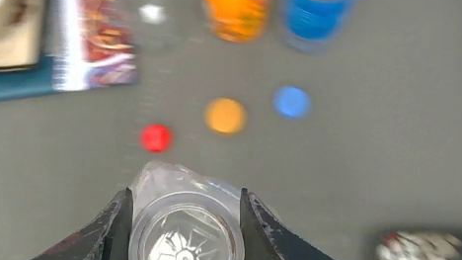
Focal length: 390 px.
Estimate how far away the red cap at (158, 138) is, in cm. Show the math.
Real size ~ 3.4 cm
Edge pixels: (140, 138), (172, 138)
Size in the image = 172 - 140 = 32 px
Depth = focal length * real size / size in the image = 390 * 3.4 / 32 = 41.4 cm
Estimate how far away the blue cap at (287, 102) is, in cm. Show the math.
Real size ~ 3.9 cm
Edge pixels: (273, 102), (310, 102)
Size in the image = 310 - 273 = 37 px
Depth = focal length * real size / size in the image = 390 * 3.9 / 37 = 41.1 cm
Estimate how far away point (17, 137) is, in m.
0.443
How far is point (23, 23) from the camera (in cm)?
45.3
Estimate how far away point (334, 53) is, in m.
0.433
